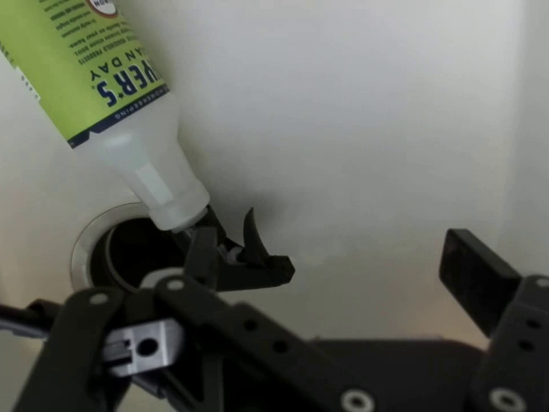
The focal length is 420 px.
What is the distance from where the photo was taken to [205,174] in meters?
0.302

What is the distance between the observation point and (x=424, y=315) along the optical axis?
360 millimetres

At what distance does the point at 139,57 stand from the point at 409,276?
0.849 ft

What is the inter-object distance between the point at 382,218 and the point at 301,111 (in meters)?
0.105

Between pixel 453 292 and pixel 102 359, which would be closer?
pixel 102 359

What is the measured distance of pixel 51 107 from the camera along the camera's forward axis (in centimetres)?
21.8

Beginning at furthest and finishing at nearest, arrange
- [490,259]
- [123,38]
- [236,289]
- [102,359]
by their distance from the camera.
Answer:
[236,289], [123,38], [490,259], [102,359]

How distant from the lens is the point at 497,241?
34.4 cm

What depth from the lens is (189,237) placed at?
0.864 ft

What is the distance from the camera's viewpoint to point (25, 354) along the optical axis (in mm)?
330

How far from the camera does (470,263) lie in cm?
14.6

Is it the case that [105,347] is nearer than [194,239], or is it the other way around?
[105,347]

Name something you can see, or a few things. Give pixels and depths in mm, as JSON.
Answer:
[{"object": "bottle", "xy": [126, 86], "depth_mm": 217}]

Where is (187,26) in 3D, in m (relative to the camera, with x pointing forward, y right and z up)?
(0.270, -0.056, 0.116)

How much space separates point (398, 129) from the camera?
308 millimetres

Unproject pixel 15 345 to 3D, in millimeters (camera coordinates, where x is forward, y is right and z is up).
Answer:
(320, -204, -110)

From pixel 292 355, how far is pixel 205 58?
0.778ft

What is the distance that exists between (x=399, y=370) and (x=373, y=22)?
252mm
